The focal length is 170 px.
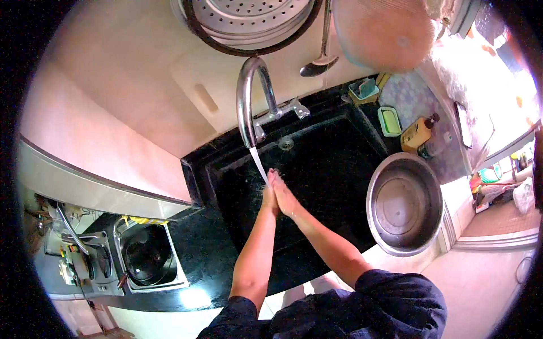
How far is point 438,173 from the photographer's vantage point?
1.403 ft

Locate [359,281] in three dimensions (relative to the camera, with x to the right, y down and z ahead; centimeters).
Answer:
(15.6, 22.5, 26.9)

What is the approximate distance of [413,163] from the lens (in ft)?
1.598

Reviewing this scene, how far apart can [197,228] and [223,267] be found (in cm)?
17.6

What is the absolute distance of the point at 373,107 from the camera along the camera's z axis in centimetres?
68.6

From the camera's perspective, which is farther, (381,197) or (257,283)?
(381,197)

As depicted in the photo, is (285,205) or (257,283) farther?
(285,205)

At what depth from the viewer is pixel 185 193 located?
48.9 cm

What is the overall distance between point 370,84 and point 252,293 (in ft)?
2.652

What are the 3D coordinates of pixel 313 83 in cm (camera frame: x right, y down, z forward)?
(10.0, -26.9, 49.0)

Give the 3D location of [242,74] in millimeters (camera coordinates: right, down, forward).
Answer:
(-62, -149, 239)

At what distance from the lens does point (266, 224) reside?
18.37 inches

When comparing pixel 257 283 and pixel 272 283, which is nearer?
pixel 257 283

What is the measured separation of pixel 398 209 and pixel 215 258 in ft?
2.230

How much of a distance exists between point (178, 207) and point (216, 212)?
146 mm

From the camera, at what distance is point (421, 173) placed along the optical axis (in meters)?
0.471

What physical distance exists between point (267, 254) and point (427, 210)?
1.841ft

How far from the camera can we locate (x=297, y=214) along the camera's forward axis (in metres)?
0.478

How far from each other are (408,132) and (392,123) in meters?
0.084

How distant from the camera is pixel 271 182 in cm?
51.7

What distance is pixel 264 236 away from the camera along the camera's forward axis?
0.438 m
